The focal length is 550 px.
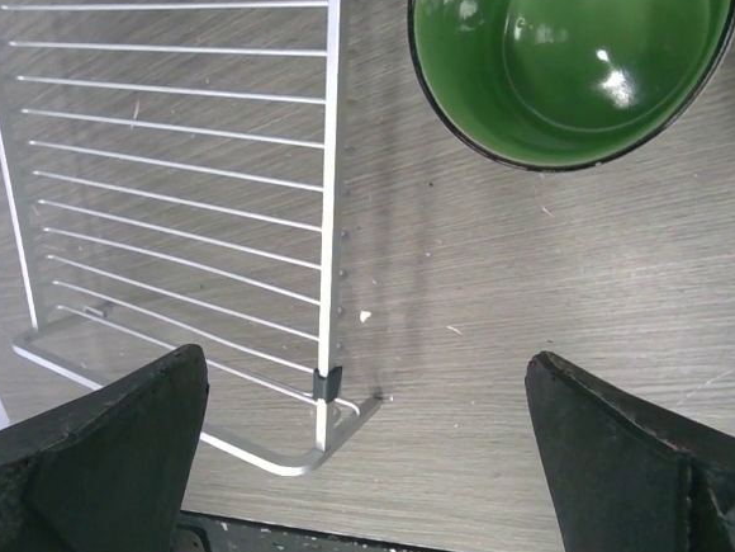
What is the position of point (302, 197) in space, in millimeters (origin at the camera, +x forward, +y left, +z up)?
(377, 44, 53)

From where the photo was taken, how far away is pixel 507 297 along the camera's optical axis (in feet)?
1.067

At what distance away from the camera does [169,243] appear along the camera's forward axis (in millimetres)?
457

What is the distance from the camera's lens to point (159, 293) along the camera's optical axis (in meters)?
0.484

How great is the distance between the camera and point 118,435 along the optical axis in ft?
0.316

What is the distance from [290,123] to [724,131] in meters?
0.246

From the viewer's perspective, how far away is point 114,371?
556mm

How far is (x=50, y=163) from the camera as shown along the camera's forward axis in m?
0.502

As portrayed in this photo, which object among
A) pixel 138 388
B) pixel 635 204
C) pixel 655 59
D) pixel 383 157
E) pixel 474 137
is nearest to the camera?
pixel 138 388

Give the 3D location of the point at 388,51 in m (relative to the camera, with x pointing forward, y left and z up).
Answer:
(0.318, -0.012, 0.128)

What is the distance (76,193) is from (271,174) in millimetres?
225

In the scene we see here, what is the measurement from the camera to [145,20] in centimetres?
40.0

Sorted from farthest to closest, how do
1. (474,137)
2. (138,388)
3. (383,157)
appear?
1. (383,157)
2. (474,137)
3. (138,388)

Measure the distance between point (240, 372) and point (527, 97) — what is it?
11.05 inches

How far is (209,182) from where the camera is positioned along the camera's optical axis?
41.5 cm

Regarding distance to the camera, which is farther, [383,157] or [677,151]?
[383,157]

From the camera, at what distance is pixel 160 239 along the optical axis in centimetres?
46.1

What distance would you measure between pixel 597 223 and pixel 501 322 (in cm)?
8.2

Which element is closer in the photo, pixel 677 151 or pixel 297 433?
pixel 677 151

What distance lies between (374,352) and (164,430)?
10.74 inches

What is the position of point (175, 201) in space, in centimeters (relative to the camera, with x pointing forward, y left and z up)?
(43.5, 15.1, 5.8)

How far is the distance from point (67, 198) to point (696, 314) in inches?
19.97

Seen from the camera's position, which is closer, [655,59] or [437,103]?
[437,103]
